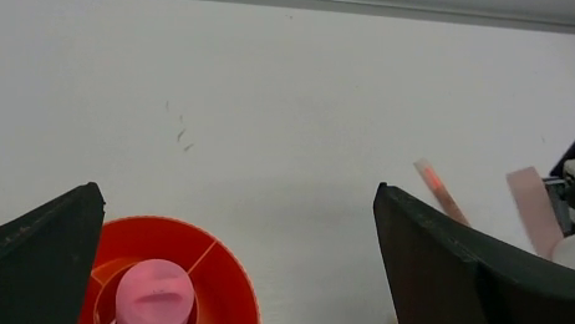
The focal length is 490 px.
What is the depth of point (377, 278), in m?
0.463
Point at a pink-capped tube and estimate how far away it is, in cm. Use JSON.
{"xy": [154, 294], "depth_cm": 25.8}
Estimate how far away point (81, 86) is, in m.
0.516
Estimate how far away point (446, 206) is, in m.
0.532
